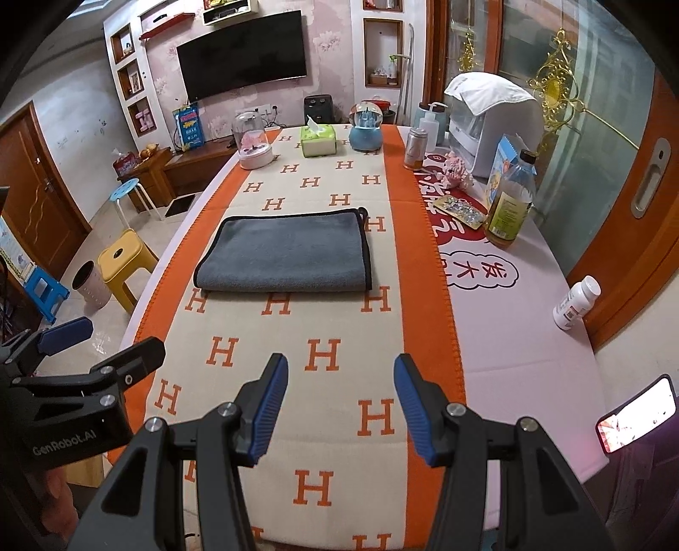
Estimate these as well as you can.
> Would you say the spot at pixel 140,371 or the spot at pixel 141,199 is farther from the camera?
Looks like the spot at pixel 141,199.
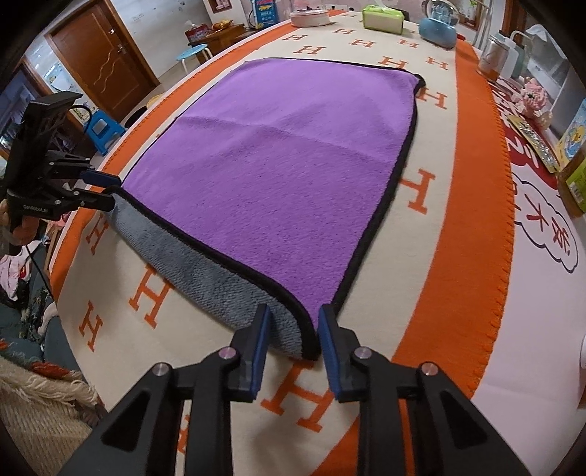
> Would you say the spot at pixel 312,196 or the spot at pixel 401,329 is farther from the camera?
Looks like the spot at pixel 312,196.
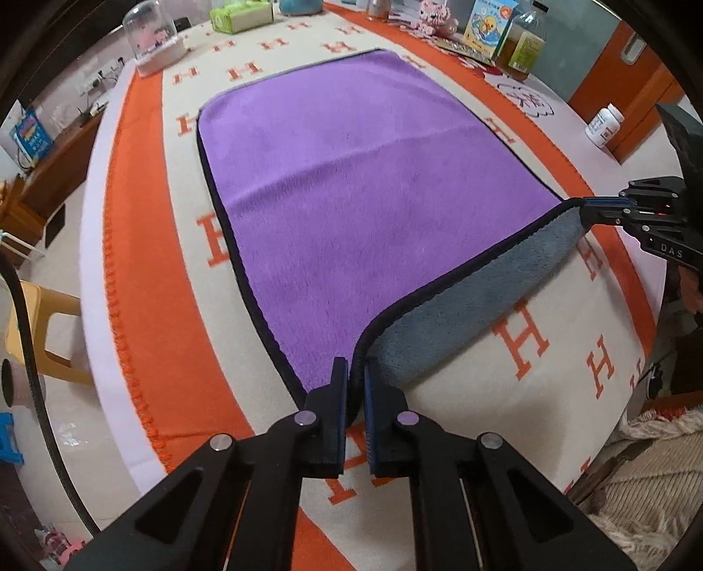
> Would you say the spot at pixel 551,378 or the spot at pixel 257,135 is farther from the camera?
Looks like the spot at pixel 257,135.
